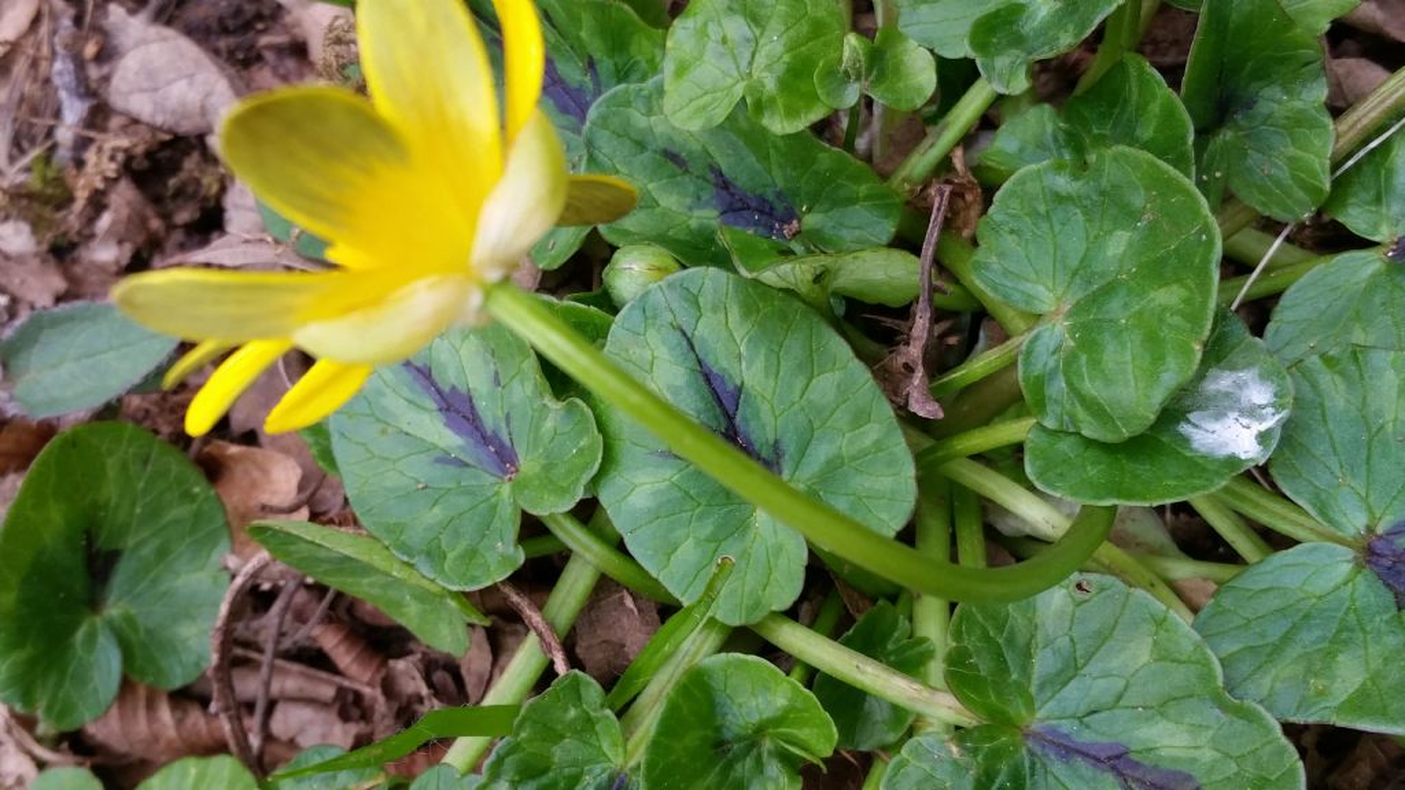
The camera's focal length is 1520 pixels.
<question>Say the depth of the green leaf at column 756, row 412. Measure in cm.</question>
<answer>The depth is 14.4 centimeters.</answer>
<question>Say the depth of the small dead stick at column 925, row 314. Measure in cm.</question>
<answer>The depth is 14.5 centimeters.</answer>
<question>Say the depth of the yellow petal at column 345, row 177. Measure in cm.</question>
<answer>The depth is 10.5 centimeters.</answer>
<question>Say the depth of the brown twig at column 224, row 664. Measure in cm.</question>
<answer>The depth is 17.6 centimeters.</answer>
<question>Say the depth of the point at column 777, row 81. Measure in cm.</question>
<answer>The depth is 14.7 centimeters.</answer>
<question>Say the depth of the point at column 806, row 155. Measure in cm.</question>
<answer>The depth is 15.1 centimeters.</answer>
